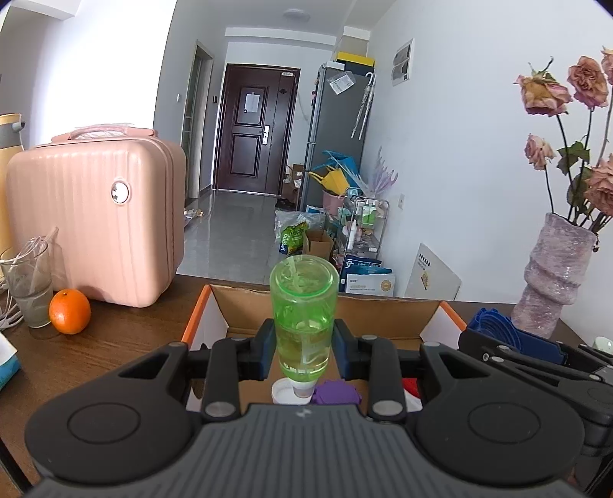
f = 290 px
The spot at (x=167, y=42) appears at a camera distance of 1.81 m.
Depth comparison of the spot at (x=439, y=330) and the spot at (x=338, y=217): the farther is the spot at (x=338, y=217).
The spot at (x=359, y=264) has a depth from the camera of 1.90 m.
